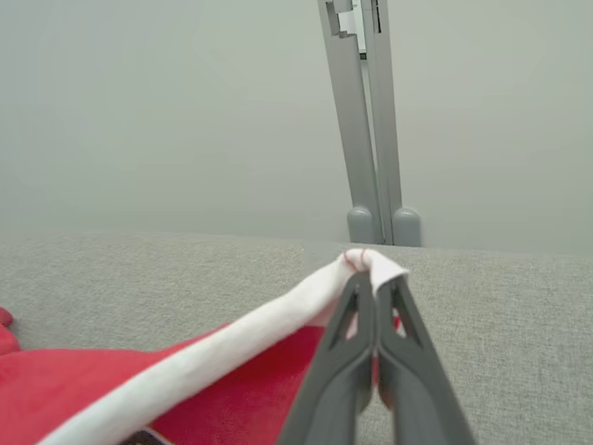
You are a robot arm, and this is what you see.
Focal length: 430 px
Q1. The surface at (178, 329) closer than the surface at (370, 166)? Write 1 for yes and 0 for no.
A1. 1

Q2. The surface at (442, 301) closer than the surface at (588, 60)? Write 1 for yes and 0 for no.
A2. 1

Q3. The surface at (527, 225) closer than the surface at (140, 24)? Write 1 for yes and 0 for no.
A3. 1

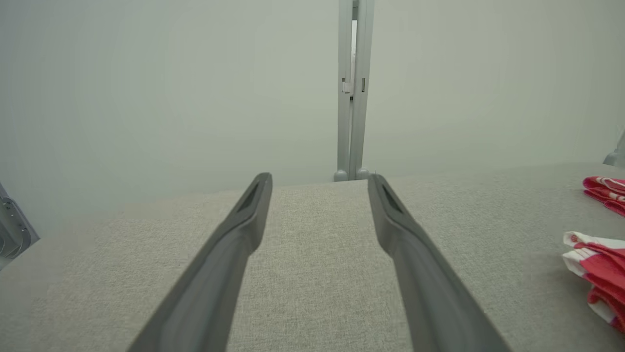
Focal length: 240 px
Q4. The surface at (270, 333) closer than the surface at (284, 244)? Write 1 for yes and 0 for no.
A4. 1

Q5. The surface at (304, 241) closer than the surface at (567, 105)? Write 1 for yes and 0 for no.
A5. 1

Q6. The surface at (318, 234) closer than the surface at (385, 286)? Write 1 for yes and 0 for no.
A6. 0

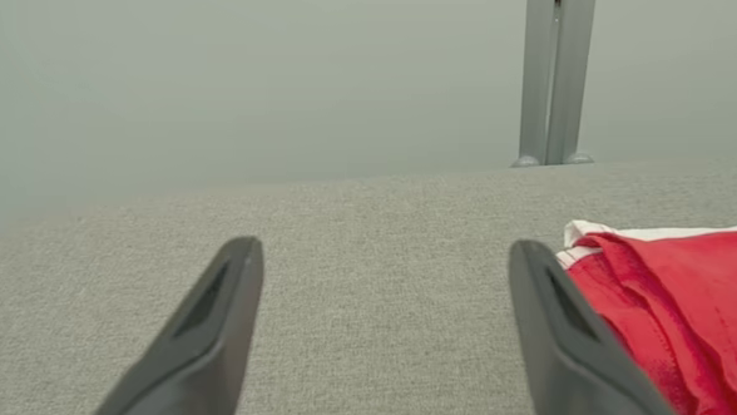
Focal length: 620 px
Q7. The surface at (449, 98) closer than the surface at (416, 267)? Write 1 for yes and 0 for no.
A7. 0

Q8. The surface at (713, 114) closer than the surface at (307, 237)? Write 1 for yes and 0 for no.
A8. 0

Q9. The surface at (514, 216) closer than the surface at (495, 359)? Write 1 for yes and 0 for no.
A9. 0

